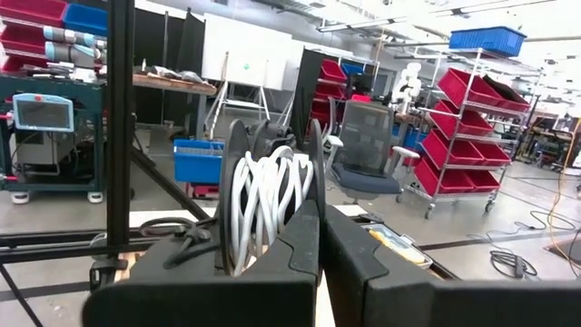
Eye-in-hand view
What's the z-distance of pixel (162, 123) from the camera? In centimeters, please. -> 331.9
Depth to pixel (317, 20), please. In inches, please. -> 216.4
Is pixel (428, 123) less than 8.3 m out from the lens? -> yes
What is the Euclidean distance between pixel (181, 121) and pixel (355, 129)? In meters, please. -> 1.911
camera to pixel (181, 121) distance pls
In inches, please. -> 128.9
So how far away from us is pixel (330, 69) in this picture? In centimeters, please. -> 506.8
